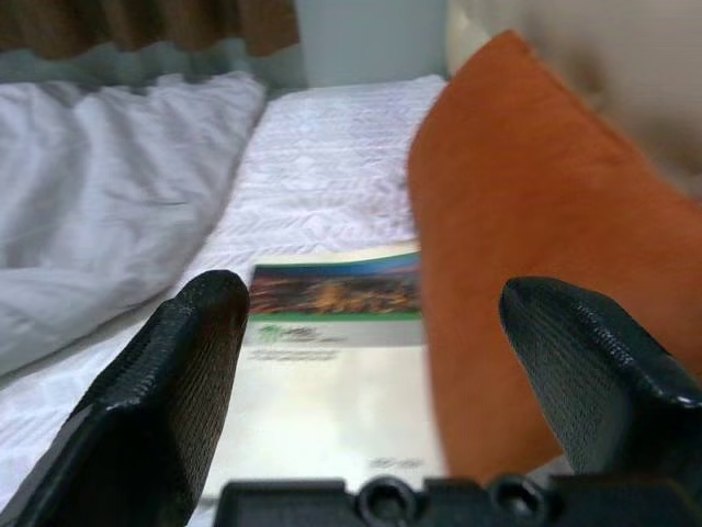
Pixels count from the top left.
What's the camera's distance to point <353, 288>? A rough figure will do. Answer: 19 inches
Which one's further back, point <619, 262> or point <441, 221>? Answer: point <441, 221>
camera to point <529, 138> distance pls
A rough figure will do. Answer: 14 inches
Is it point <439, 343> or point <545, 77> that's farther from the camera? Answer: point <545, 77>
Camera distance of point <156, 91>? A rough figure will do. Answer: 37 inches
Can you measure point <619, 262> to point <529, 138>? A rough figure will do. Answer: 6 inches
